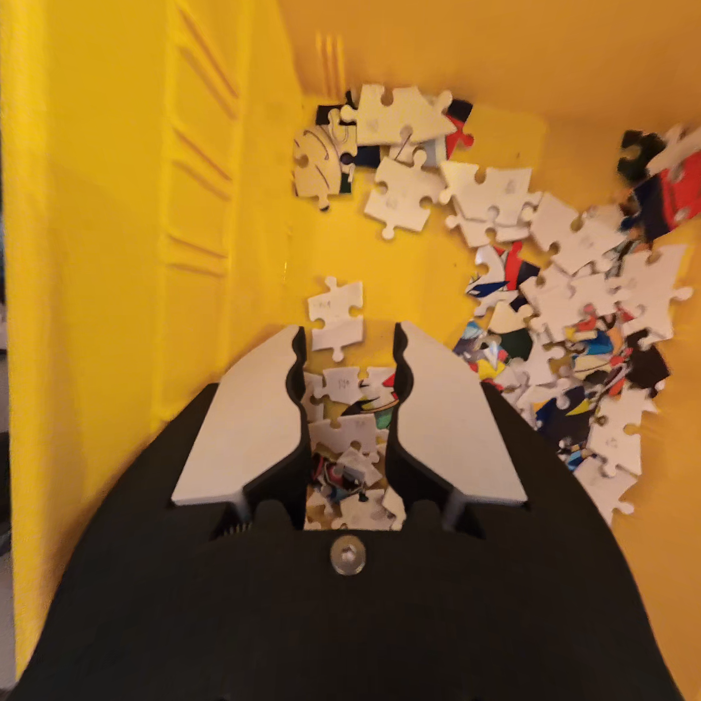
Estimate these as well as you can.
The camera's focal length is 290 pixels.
Between the point at <475, 253> and the point at <441, 1>, the one that lies farther from the camera is the point at <475, 253>.
Of the point at <553, 636> and the point at <375, 460>, nearest the camera position is the point at <553, 636>.
Between the point at <244, 496> and the point at <462, 34>, the lens is nearest to the point at <244, 496>.
